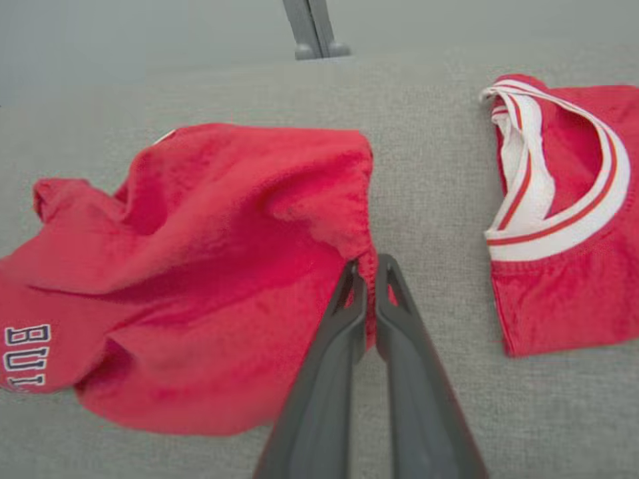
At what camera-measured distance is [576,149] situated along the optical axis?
18.1cm

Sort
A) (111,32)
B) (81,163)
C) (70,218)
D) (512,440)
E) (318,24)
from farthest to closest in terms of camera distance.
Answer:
(111,32) > (318,24) > (81,163) > (70,218) > (512,440)

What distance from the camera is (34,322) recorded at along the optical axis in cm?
18.4

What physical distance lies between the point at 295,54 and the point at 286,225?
618mm

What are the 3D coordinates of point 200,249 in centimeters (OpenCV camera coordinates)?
(-4.9, 0.4, 14.3)

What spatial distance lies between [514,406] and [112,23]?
91.2 cm

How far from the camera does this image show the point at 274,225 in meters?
0.14

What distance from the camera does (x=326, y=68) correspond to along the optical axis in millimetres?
342

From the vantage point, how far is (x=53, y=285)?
175 millimetres

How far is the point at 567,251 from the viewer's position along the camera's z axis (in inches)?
5.91

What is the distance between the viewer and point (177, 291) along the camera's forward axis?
161mm

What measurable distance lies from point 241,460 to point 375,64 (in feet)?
1.12

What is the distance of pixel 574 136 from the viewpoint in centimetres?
18.7

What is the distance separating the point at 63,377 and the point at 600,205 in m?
0.29

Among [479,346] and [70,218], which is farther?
[70,218]

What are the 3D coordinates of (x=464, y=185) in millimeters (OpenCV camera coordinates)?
(98, -37, 213)

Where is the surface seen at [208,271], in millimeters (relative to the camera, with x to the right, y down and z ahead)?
(-49, 14, 153)

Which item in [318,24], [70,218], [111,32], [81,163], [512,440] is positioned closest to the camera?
[512,440]

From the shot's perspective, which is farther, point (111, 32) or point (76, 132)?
point (111, 32)

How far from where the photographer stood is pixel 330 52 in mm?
621

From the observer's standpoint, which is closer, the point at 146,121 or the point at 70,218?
the point at 70,218

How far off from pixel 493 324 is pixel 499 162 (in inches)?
4.52

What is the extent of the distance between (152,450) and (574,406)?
0.726 feet
